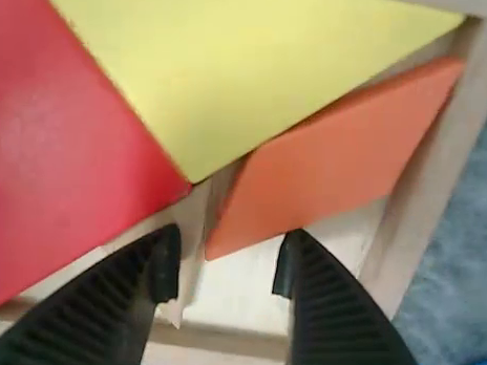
the orange parallelogram measured length (cm) = 7.7
distance from camera to the large yellow triangle at <219, 57> (cm) = 12.4
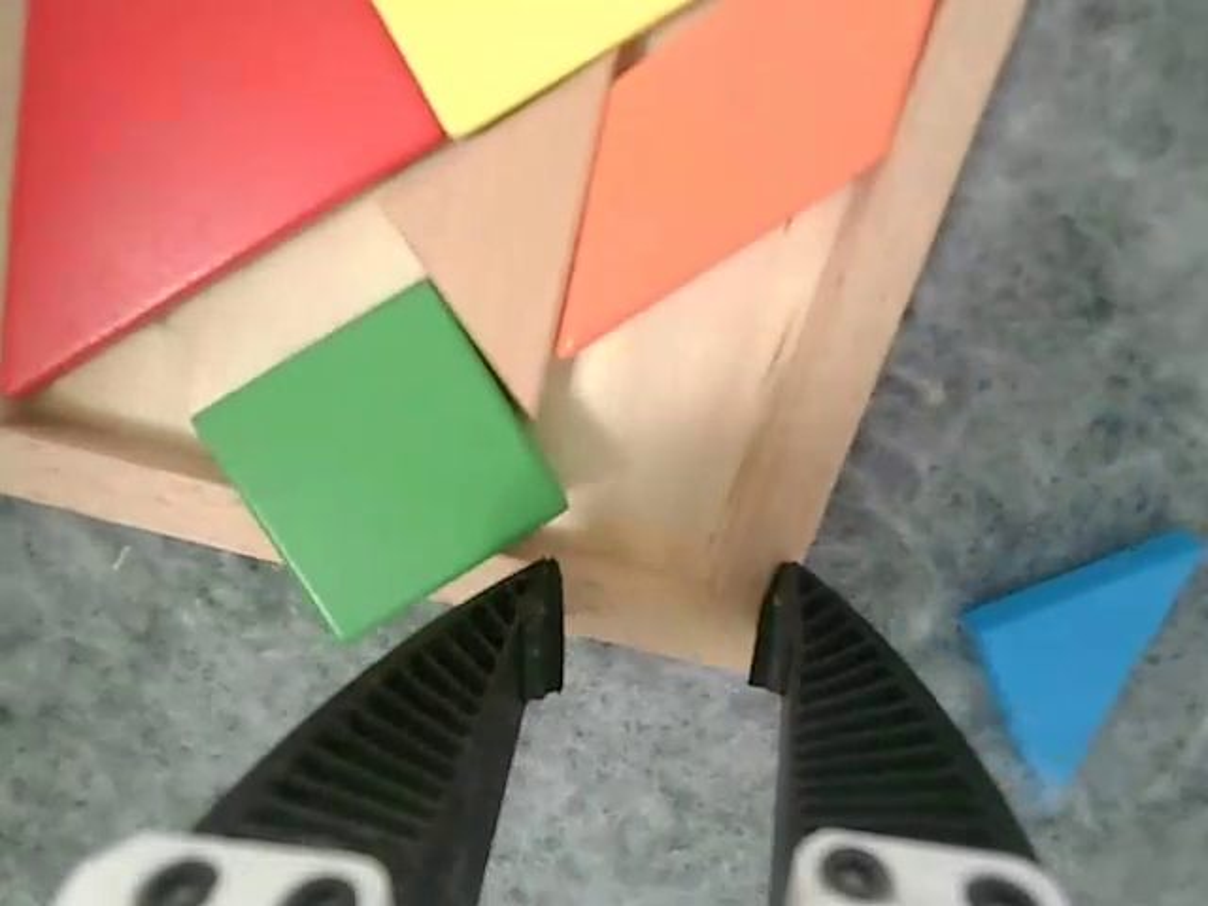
distance from camera to the light blue triangle (cm) = 13.1
